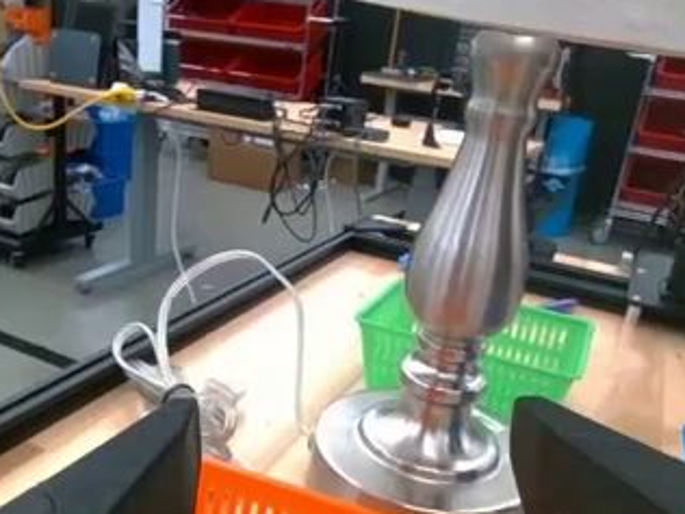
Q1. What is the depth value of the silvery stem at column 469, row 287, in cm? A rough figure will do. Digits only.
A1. 34

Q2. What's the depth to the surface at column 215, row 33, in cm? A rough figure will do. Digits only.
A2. 483

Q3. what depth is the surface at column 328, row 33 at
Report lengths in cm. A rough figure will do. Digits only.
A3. 494

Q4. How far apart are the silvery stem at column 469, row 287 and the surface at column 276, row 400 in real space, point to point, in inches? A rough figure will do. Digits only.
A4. 7

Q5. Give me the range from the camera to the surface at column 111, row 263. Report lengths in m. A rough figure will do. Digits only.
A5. 2.70

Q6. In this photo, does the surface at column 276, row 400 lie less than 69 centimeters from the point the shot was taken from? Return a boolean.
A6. True

